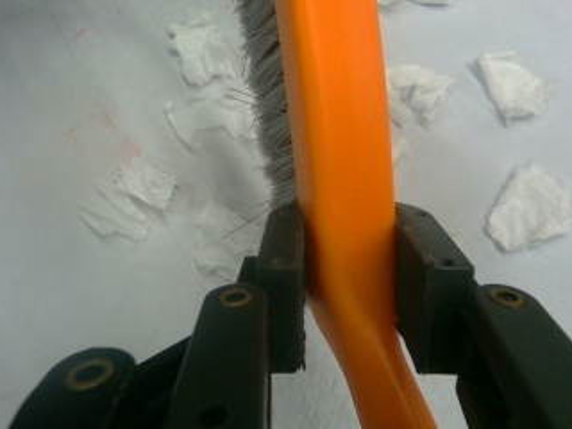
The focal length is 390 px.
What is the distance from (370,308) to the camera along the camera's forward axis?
0.302 feet

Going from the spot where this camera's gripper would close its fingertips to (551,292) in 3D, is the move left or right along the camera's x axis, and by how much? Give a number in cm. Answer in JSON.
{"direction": "right", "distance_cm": 12.1}

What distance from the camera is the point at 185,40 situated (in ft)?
0.879

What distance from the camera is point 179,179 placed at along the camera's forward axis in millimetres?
225

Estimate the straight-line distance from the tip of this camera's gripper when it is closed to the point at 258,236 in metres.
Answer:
0.098

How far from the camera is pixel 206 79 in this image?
0.253 meters

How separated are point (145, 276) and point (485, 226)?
0.183 meters

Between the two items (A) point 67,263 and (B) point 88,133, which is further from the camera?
(B) point 88,133

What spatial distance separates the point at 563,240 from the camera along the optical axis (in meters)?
0.203

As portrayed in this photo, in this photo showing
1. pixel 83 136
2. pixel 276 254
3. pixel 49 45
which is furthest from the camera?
pixel 49 45

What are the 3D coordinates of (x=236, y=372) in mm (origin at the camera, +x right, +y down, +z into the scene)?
(-7, 22, 54)

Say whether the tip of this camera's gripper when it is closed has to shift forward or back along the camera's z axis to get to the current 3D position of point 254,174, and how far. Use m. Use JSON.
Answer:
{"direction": "forward", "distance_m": 0.113}

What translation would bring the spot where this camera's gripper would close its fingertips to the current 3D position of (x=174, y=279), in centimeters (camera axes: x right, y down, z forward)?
(-7.3, 2.7, 8.9)

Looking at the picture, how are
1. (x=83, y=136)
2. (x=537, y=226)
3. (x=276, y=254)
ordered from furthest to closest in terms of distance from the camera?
(x=83, y=136)
(x=537, y=226)
(x=276, y=254)

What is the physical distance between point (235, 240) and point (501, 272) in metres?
0.141

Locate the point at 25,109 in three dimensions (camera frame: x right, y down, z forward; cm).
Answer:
(-15.9, -6.4, 24.7)

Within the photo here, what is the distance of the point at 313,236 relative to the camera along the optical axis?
9.4 centimetres

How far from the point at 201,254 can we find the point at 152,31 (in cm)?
17.0

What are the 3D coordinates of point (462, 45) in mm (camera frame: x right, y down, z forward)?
(123, -118, 261)

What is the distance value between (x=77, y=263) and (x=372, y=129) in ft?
0.588

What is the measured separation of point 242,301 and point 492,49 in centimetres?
27.5

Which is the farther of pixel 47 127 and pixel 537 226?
pixel 47 127

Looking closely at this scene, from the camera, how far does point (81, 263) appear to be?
20.6 centimetres

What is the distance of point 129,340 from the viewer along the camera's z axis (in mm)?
190

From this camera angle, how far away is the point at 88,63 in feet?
0.860
